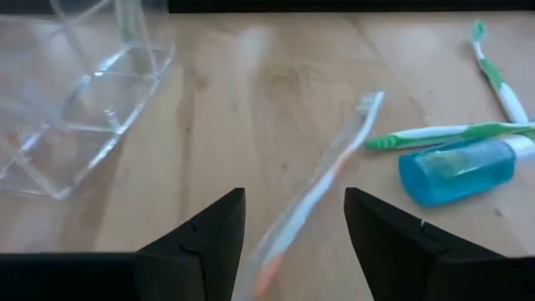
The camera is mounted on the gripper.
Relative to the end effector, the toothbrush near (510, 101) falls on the right.
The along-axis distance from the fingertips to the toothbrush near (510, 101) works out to 4.9 inches.
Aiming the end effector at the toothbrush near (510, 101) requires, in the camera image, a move up.
